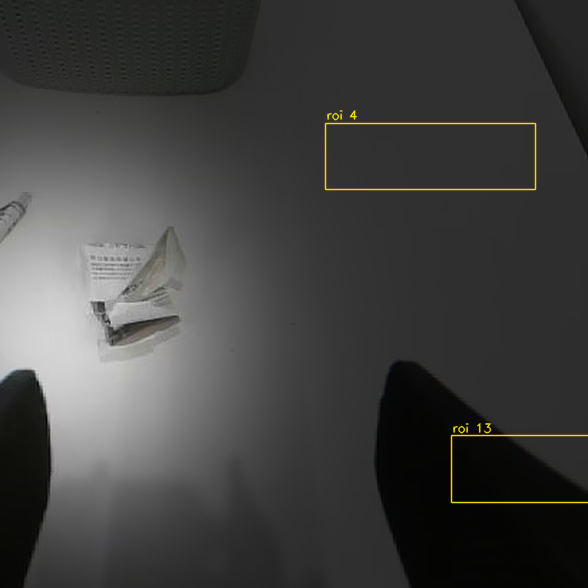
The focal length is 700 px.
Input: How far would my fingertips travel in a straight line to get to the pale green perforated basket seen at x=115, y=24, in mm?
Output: about 401 millimetres
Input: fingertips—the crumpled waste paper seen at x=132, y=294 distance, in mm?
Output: about 275 millimetres
